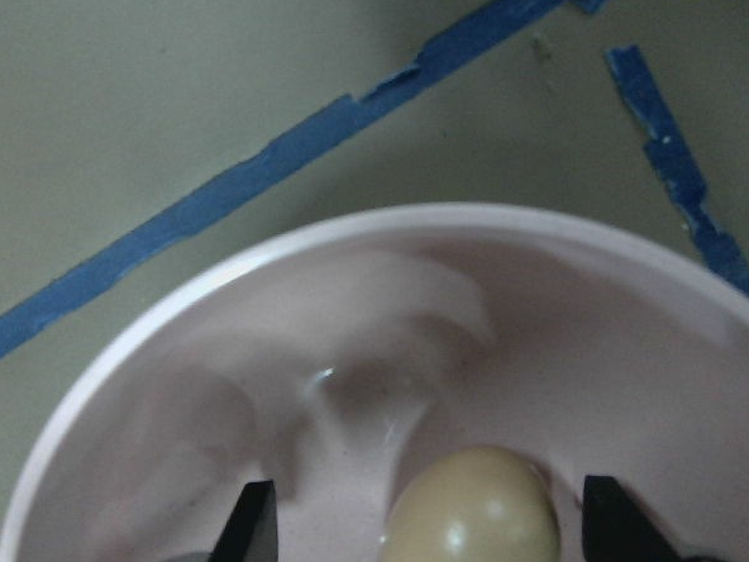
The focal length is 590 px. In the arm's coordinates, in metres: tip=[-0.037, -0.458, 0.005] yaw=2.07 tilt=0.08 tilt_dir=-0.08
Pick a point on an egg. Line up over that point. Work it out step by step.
Egg: at (471, 529)
Going straight down, the gripper lands at: (425, 501)
Gap right in the image ≈ 0.011 m
Gap up in the image ≈ 0.000 m
Image right, in the arm's axes = (cos(yaw), sin(yaw)) = (cos(2.07), sin(2.07)) = (-0.479, 0.878)
Image up, in the arm's axes = (-sin(yaw), cos(yaw)) = (-0.878, -0.479)
Move = gap right × image right + gap up × image up = 0.011 × (-0.479, 0.878) + 0.000 × (-0.878, -0.479) = (-0.005, 0.010) m
Goal = tip + move = (-0.037, -0.458) + (-0.005, 0.010) = (-0.042, -0.448) m
Length of the move = √((-0.005)² + 0.010²) = 0.011 m
Already lined up (within 0.02 m)? 0.011 < 0.02, so yes
